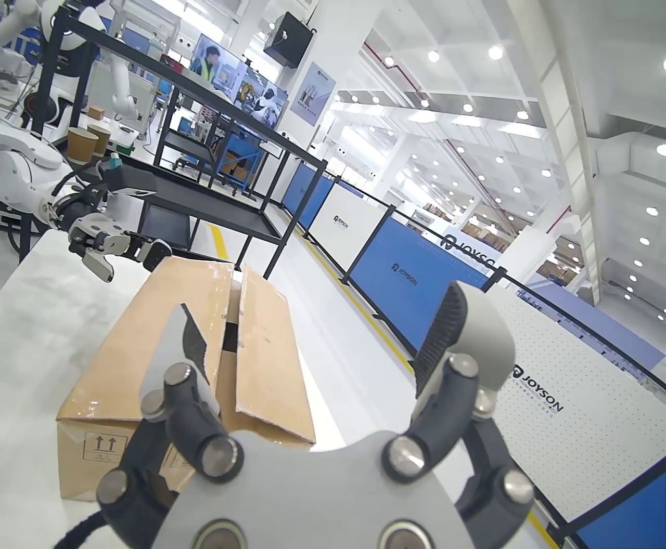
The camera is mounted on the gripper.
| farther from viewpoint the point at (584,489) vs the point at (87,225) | The point at (584,489). |
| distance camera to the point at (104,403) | 0.21 m. |
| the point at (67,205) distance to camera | 0.34 m. |
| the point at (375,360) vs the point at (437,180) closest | The point at (375,360). |
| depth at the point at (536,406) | 1.69 m. |
